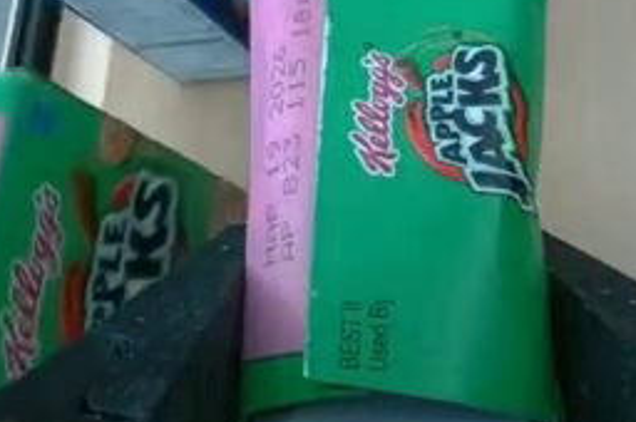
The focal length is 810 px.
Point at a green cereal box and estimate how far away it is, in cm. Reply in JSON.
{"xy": [398, 386], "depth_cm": 8.2}
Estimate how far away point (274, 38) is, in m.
0.10
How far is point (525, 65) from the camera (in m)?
0.10
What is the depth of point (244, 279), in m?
0.09
